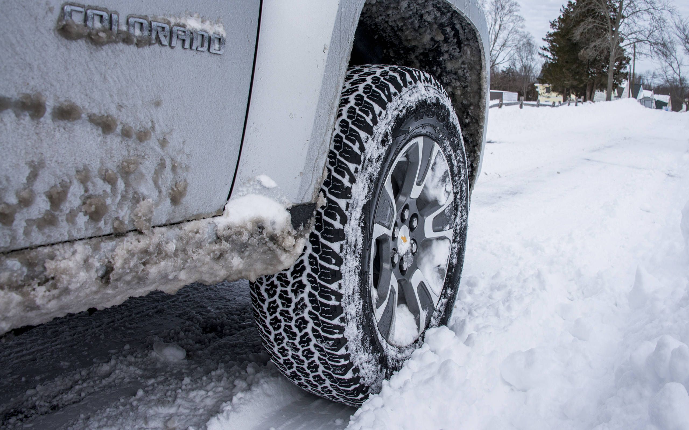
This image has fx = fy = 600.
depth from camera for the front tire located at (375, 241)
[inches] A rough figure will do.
Around 53 inches
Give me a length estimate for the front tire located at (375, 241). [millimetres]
Around 742 millimetres
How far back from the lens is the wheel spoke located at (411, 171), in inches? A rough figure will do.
Around 57 inches
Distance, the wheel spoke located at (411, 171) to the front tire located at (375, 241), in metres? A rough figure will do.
Around 0.22 metres
